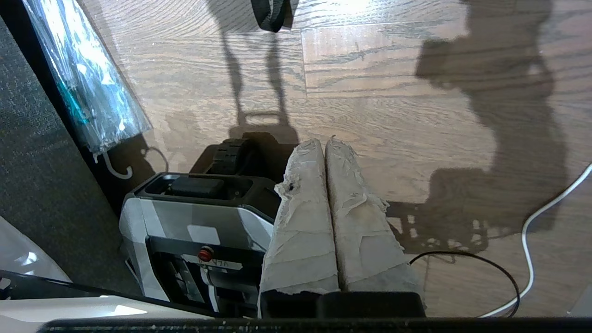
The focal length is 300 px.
- How far is the surface at (63, 70) to the surface at (103, 140)?
1: 11.5 cm
2: 16.7 cm
- 2
- How far is the surface at (422, 37) to the surface at (293, 135)?
1: 30.7 cm
2: 63.1 cm
- 1
- How far is the surface at (101, 93) to the surface at (140, 42)?
1: 15.8 cm
2: 8.3 cm
- 1
- Find the distance between the surface at (140, 42) and the camera.
1: 30.8 cm
2: 62.6 cm
- 2
- For my depth test, please say which of the surface at (103, 140) and the surface at (422, 37) is the farther object.
1: the surface at (422, 37)
2: the surface at (103, 140)
- 2
